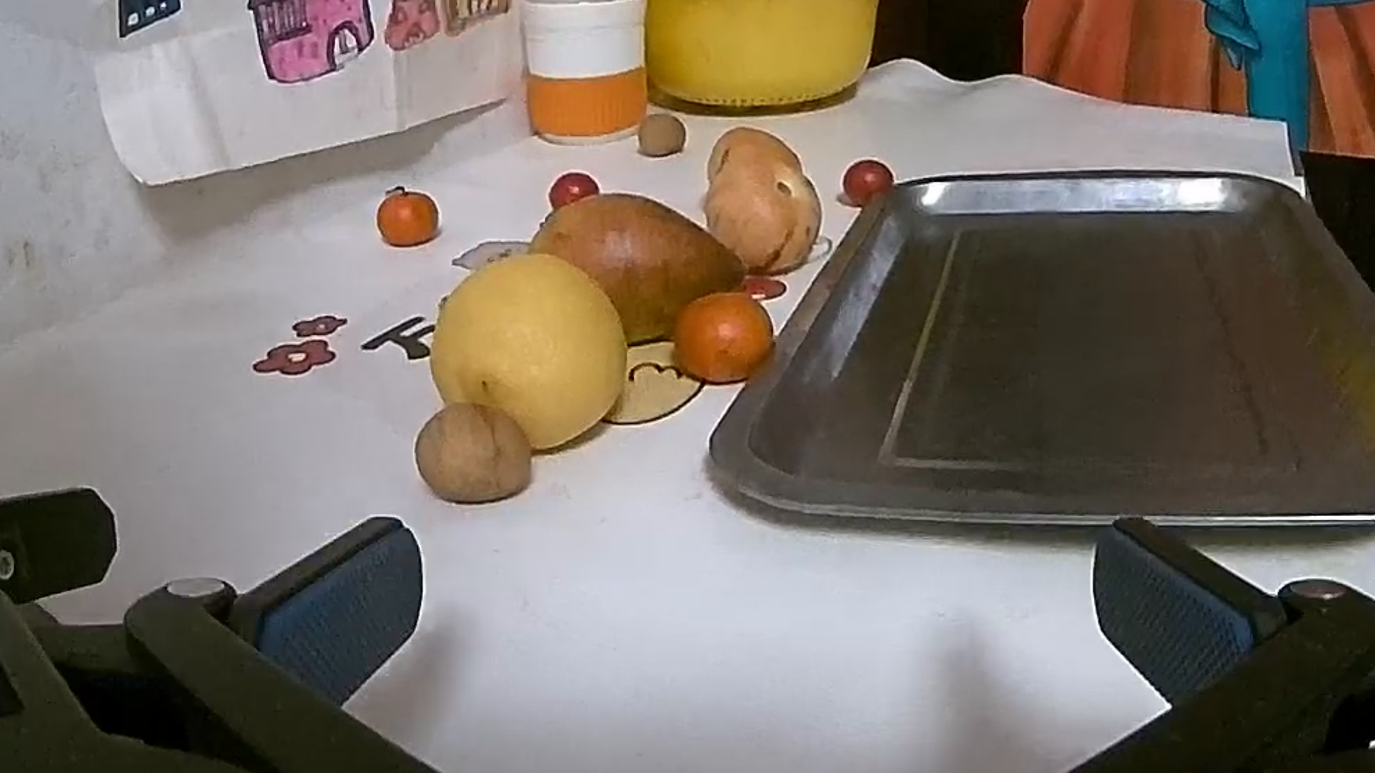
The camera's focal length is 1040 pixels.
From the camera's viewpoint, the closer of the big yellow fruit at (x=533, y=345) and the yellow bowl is the big yellow fruit.
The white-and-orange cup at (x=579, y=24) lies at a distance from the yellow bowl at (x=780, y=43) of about 14 centimeters.
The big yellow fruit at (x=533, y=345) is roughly 6 centimeters across.
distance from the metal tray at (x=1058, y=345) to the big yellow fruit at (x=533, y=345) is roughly 18 centimeters
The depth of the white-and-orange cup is 64 centimeters.
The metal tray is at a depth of 35 centimeters.
